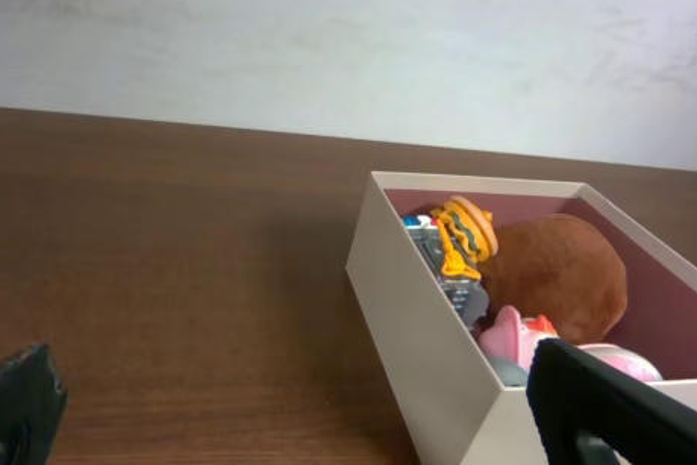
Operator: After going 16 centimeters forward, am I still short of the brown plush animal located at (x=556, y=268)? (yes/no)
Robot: yes
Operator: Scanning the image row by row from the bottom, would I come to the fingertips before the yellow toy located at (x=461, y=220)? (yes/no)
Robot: yes
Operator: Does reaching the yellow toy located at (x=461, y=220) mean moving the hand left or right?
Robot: right
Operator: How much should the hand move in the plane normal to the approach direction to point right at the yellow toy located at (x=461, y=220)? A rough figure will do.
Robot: 11 centimeters to the right, then 10 centimeters down
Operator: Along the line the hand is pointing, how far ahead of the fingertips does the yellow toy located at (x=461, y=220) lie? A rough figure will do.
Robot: approx. 23 centimeters
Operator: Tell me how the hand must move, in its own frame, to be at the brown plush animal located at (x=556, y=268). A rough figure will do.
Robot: 17 centimeters to the right, then 12 centimeters down, then 21 centimeters forward
